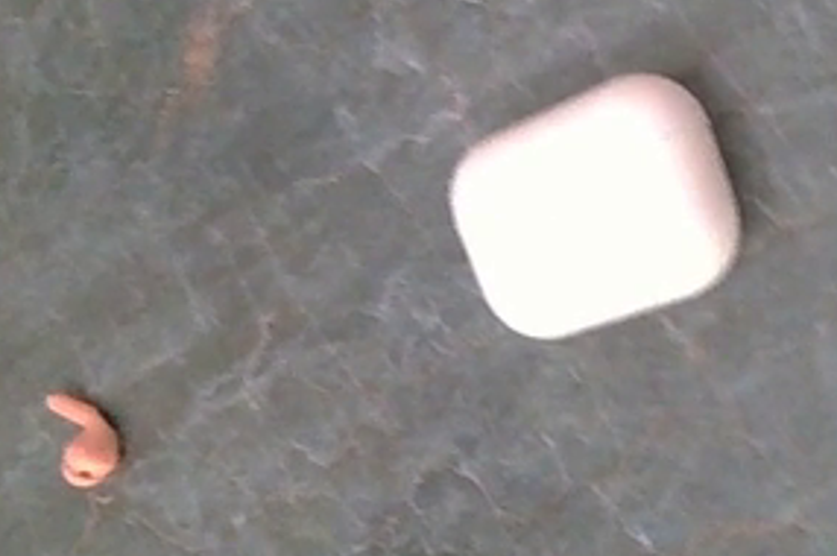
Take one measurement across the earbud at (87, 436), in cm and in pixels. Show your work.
Actual size ≈ 2.7 cm
Edge pixels: (80, 397), (96, 483)
Size in pixels = √((96 − 80)² + (483 − 397)²) = 87 px
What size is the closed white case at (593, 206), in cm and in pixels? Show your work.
Actual size ≈ 4.4 cm
Edge pixels: (557, 104), (632, 313)
Size in pixels = √((632 − 557)² + (313 − 104)²) = 222 px
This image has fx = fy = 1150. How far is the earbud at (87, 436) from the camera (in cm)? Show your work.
Distance from the camera = focal length × actual size / size in pixels = 1150 × 2.7 / 87 = 35.7 cm
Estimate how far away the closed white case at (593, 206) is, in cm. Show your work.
Distance from the camera = focal length × actual size / size in pixels = 1150 × 4.4 / 222 = 22.8 cm
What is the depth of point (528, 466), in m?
0.27
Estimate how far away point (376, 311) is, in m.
0.28
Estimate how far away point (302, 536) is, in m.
0.31
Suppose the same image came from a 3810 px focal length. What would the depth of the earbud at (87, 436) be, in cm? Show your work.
Distance from the camera = focal length × actual size / size in pixels = 3810 × 2.7 / 87 = 118.2 cm
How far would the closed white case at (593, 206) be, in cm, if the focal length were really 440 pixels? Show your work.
Distance from the camera = focal length × actual size / size in pixels = 440 × 4.4 / 222 = 8.7 cm
